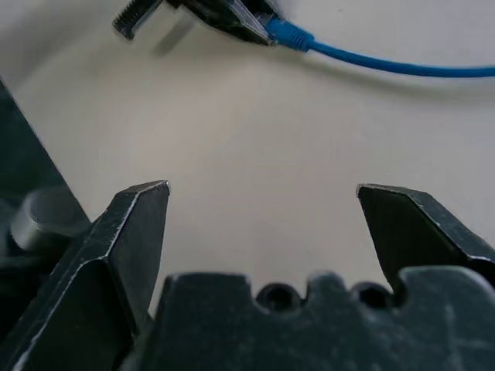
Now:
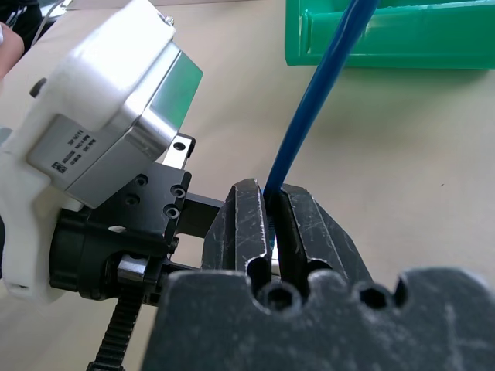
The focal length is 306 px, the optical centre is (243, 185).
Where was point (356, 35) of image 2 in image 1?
out of view
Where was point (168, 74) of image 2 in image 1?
out of view
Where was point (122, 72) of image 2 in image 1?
out of view
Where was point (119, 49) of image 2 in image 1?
out of view
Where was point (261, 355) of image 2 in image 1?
on the gripper
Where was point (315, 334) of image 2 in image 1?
on the gripper
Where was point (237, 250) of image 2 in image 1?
on the gripper
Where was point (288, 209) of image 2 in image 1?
on the gripper
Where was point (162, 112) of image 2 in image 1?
out of view
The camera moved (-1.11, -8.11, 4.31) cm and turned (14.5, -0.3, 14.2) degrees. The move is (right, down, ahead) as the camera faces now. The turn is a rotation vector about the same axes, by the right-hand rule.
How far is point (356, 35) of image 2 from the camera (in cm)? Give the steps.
Match in image 1: out of view, so can't triangulate
Estimated depth ≈ 6.4 cm
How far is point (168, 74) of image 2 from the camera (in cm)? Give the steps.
Match in image 1: out of view, so can't triangulate
Estimated depth ≈ 7.7 cm
